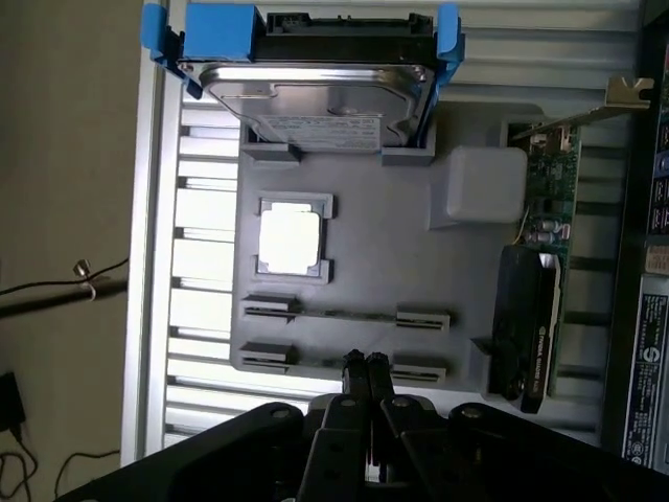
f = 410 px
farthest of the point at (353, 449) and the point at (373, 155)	the point at (373, 155)
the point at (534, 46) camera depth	288 mm
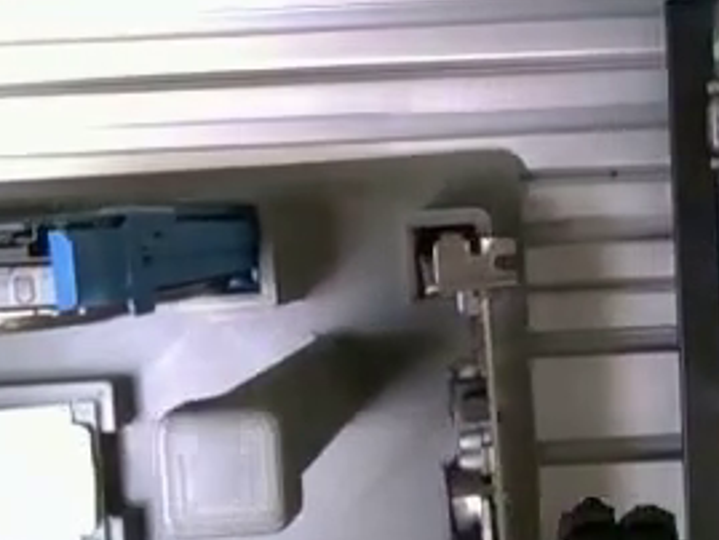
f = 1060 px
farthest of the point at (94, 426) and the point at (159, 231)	the point at (94, 426)
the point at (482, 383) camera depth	301 mm
